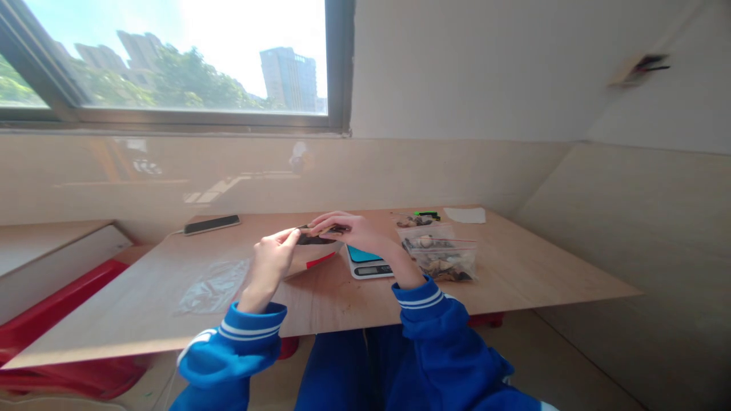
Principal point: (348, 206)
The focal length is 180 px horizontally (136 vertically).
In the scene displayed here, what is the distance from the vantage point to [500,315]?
82.8 cm

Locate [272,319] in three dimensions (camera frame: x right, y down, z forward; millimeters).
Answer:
(-91, 179, 217)

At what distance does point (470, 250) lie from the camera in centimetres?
48.9

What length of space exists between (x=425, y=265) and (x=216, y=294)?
491mm

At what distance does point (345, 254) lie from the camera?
0.516 metres

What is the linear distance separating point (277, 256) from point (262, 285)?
4.7cm

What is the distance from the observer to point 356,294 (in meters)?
0.410

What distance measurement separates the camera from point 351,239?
278 mm

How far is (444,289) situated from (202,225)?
789mm

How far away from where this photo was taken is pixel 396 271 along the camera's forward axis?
26.6cm

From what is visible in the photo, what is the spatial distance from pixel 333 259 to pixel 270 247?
276mm

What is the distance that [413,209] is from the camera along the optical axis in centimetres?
85.1

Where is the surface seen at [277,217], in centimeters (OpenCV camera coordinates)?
(-27.4, 5.7, 70.3)

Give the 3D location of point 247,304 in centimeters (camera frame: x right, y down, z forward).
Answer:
(-12.0, 15.5, 21.7)

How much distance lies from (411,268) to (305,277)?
302mm

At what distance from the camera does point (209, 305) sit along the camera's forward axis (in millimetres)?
373

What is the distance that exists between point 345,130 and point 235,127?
0.623 meters

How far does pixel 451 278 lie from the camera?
1.460 ft
